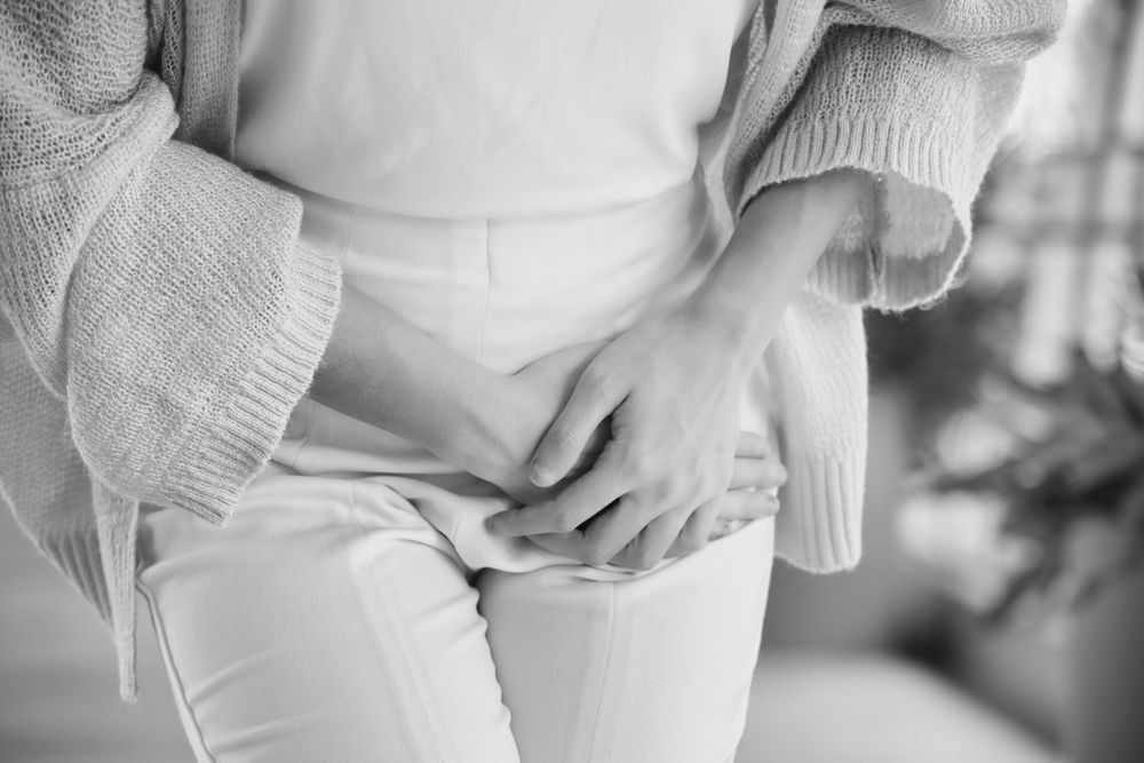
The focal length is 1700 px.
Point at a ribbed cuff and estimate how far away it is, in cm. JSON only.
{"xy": [262, 397], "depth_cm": 93.5}
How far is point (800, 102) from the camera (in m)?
1.084
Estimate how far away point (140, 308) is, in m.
0.930
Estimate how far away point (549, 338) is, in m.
1.029
